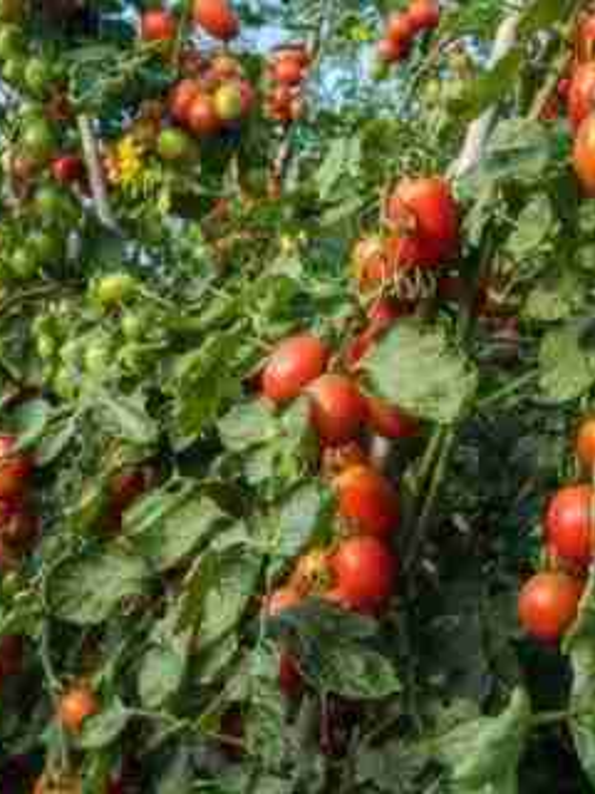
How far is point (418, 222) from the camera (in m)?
0.724
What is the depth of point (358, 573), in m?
0.769
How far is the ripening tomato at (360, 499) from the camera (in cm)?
77.8
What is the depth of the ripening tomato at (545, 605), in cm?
68.3
